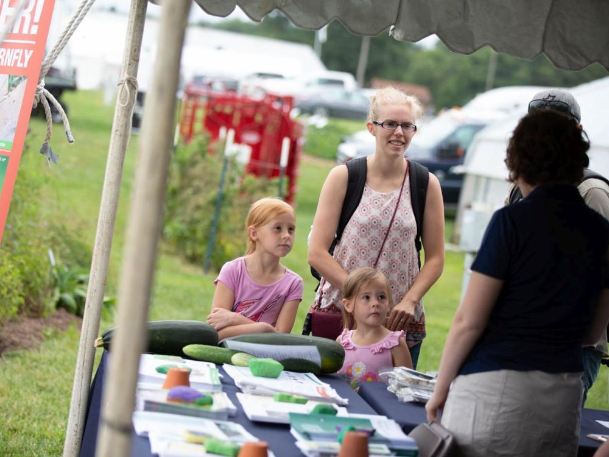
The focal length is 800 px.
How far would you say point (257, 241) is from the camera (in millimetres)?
4211

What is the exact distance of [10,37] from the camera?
3891mm

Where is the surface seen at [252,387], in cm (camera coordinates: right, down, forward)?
(-20, 62, 313)

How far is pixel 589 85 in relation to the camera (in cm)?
1239

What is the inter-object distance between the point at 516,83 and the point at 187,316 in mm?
64036

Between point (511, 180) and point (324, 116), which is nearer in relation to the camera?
point (511, 180)

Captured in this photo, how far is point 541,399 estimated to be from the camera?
8.66 feet

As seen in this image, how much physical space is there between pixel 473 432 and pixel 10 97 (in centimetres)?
264

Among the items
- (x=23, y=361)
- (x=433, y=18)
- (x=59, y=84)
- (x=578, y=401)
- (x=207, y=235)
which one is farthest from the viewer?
(x=59, y=84)

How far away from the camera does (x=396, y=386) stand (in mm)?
3451

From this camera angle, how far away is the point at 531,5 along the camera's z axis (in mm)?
4383

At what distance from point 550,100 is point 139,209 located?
2519 mm

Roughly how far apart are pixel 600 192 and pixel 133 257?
2.40 metres

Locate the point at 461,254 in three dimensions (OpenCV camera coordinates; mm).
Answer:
(3176, 524, 16203)

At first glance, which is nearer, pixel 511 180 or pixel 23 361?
pixel 511 180

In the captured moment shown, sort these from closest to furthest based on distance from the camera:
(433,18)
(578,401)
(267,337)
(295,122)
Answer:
1. (578,401)
2. (267,337)
3. (433,18)
4. (295,122)

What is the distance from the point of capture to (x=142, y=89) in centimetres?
2344

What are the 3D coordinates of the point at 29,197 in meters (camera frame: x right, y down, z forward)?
(-2.52, -0.29, 7.32)

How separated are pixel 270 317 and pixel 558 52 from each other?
7.23ft

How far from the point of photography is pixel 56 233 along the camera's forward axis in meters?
8.92

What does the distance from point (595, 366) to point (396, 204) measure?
1230 mm

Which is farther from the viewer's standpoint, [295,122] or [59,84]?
[59,84]

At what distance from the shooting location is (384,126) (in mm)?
4043
